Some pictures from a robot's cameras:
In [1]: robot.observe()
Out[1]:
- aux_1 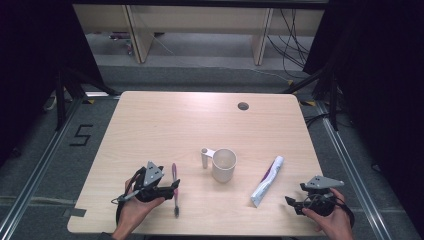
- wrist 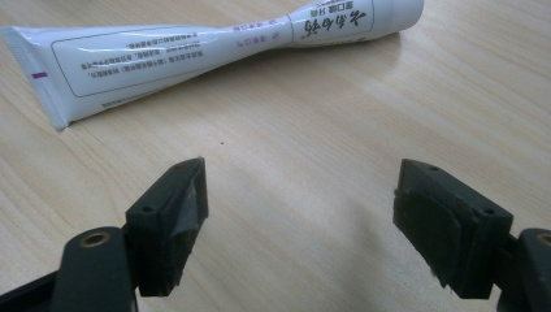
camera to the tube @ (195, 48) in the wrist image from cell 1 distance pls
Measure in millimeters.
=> 128
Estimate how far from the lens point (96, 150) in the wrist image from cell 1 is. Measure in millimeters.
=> 140
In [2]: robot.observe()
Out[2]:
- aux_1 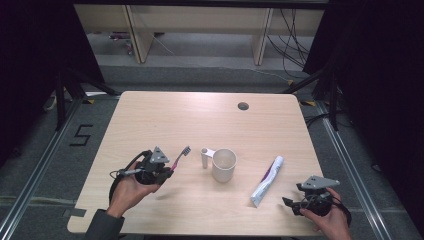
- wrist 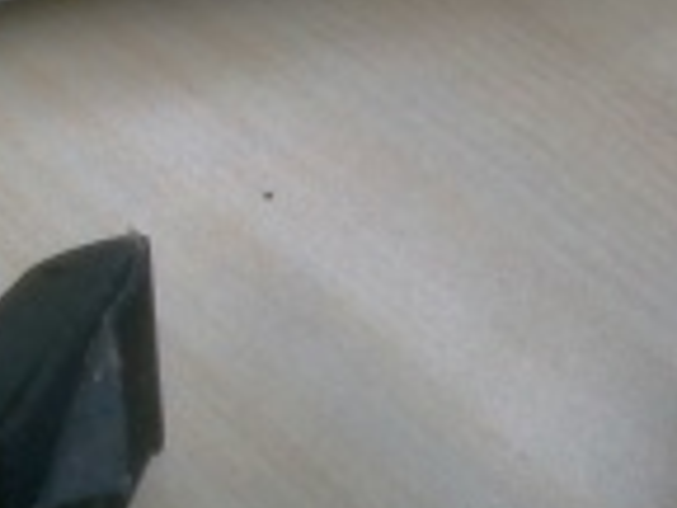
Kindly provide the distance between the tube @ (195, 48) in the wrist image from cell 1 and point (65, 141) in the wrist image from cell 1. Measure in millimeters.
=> 82
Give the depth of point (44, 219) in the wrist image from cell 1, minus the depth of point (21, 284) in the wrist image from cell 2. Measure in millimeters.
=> 39
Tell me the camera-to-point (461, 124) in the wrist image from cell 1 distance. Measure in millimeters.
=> 146
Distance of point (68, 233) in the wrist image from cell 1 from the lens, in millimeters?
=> 123
